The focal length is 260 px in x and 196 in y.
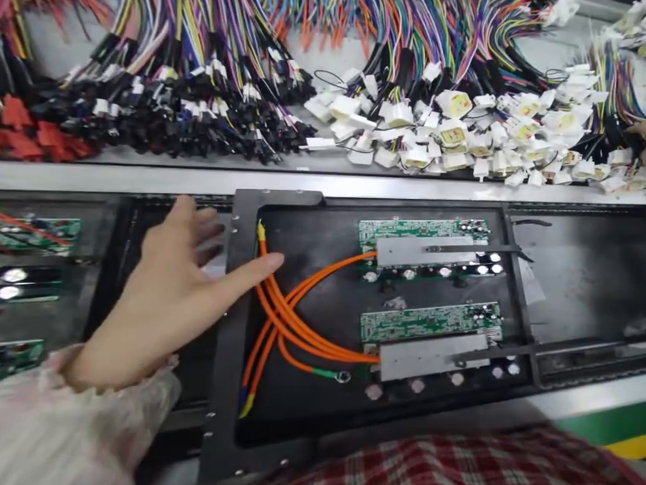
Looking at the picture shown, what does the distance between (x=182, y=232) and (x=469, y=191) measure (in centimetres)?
29.9

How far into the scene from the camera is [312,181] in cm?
34.0

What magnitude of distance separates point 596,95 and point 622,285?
0.438 m

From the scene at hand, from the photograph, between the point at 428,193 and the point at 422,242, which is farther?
the point at 428,193

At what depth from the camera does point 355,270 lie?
303 mm

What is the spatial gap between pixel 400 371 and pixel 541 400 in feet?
0.609

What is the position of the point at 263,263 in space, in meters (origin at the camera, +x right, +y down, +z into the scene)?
(-0.041, 0.021, 0.240)

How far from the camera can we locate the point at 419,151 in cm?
27.0

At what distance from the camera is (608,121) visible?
0.255m

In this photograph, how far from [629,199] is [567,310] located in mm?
270

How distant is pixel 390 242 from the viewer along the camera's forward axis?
271mm

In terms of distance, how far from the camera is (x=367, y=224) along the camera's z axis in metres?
0.309

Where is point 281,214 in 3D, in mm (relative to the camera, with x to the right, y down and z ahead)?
(-41, -41, 319)

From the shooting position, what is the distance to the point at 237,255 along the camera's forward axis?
0.901 ft

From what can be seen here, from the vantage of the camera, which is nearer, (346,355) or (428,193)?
(346,355)

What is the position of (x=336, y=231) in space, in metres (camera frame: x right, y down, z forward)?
(0.016, -0.017, 0.314)

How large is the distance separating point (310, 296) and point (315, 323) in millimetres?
36

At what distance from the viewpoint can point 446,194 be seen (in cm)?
30.2

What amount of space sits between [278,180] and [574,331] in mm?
557

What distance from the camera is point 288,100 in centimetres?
33.9
